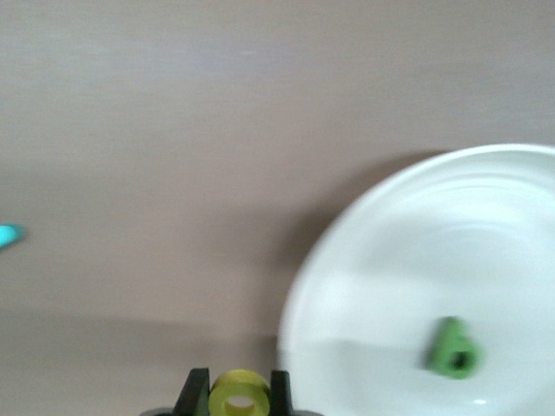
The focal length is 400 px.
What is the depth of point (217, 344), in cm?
22.1
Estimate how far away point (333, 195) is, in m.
0.201
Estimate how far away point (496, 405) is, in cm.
22.8
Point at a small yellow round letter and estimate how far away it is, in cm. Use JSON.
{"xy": [240, 402], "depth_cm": 16.5}
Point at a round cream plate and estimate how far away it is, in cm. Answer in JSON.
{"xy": [512, 228], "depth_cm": 20.2}
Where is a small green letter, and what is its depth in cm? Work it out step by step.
Pixel: (452, 349)
Opposite edges: (445, 376), (465, 324)
Apparent size = sqrt((465 - 445)**2 + (376 - 324)**2) = 56 px
Actual size ~ 3.0 cm
Distance from the camera = focal length * actual size / apparent size = 400 * 3.0 / 56 = 21.4 cm
